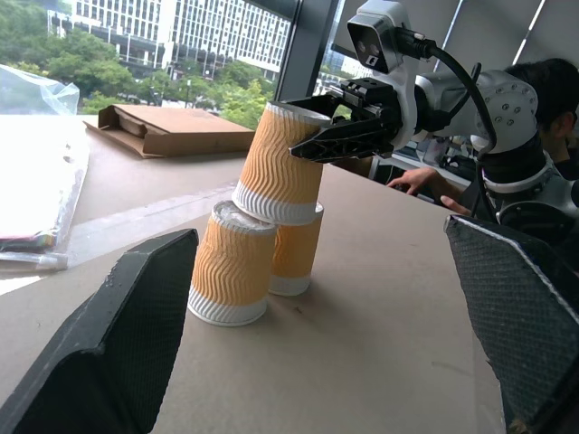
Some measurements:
The top cup at x=279, y=164 or the point at x=288, y=290, farther from camera? Answer: The point at x=288, y=290.
Tell me the distance between the top cup at x=279, y=164 and the point at x=288, y=290. Answer: 12.5 centimetres.
Of the two, the point at x=281, y=333 and the point at x=25, y=312, which is closest to the camera? Answer: The point at x=25, y=312.
Is the separation between the point at x=165, y=354 and the camera under 10 centimetres? Answer: Yes.
I want the one farther from the camera, the point at x=474, y=245 or the point at x=300, y=180. Answer: The point at x=300, y=180.
Say the depth of the point at x=171, y=368. Answer: 7.7 centimetres.
Q: distance between the point at x=281, y=333 and the point at x=25, y=312? Answer: 17.8 centimetres.
